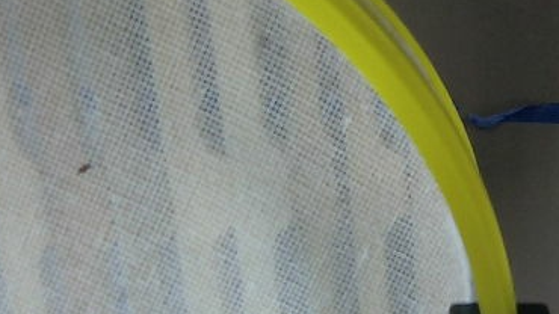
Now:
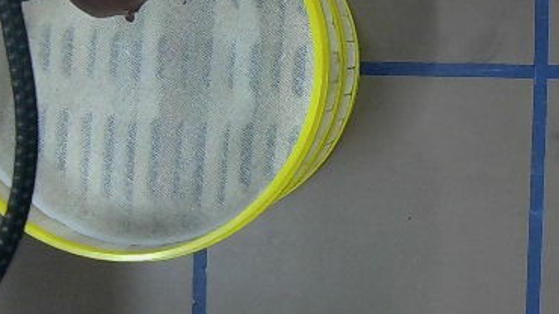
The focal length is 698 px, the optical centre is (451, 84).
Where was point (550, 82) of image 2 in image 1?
hidden
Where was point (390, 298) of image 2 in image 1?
out of view
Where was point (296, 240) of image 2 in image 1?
out of view
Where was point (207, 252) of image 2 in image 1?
out of view
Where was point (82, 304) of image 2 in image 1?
out of view
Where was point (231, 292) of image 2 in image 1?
out of view
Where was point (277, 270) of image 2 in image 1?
out of view
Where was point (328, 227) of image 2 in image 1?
out of view
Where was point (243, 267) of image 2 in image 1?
out of view
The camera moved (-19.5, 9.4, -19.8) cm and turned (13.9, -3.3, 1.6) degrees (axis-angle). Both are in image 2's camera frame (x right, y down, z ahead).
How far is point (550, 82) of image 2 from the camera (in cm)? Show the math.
In image 1: hidden, so can't triangulate
Depth: about 50.5 cm
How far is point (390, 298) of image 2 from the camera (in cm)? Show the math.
In image 1: out of view, so can't triangulate
Depth: about 51.1 cm
